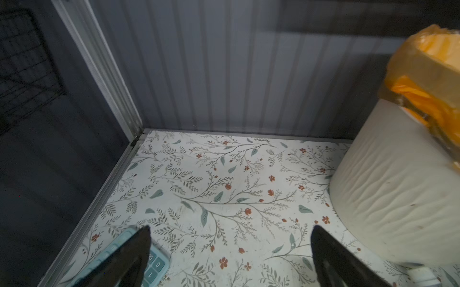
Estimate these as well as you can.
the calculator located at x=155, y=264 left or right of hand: left
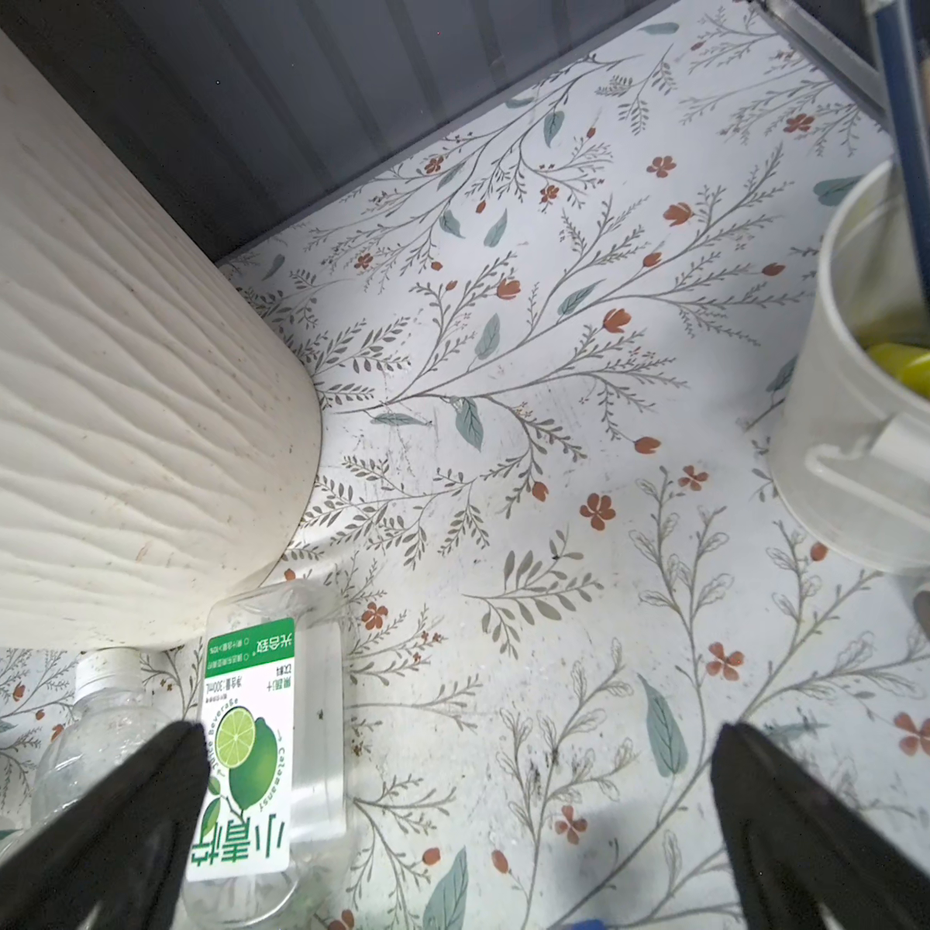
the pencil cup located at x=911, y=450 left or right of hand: right
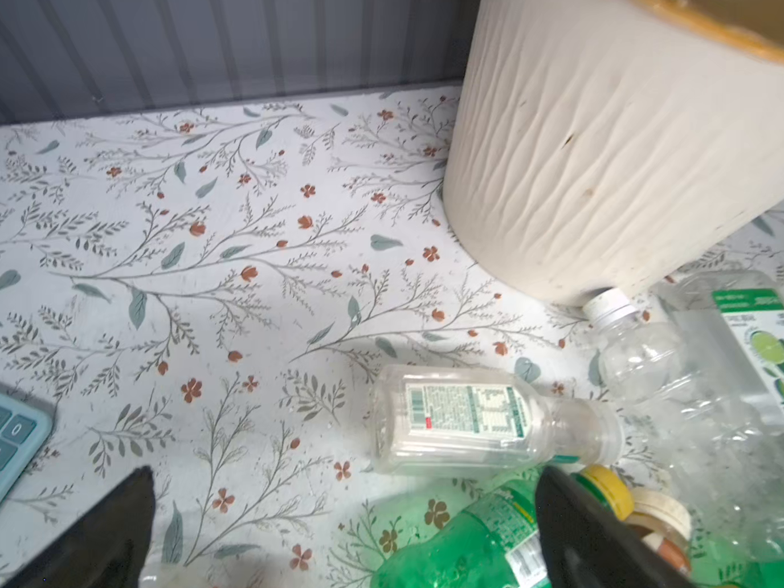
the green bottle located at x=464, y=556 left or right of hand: right
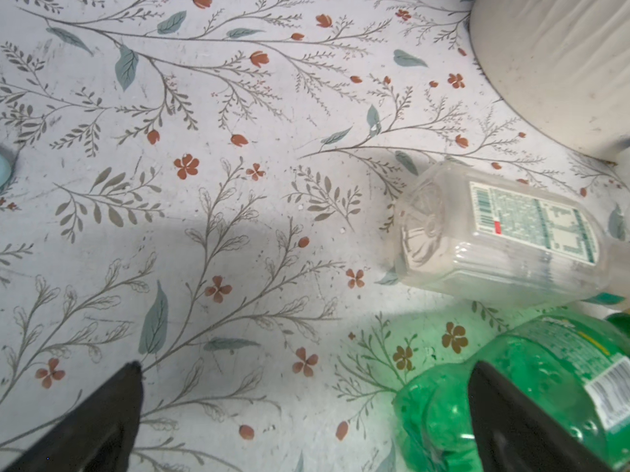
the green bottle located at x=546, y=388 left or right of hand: right
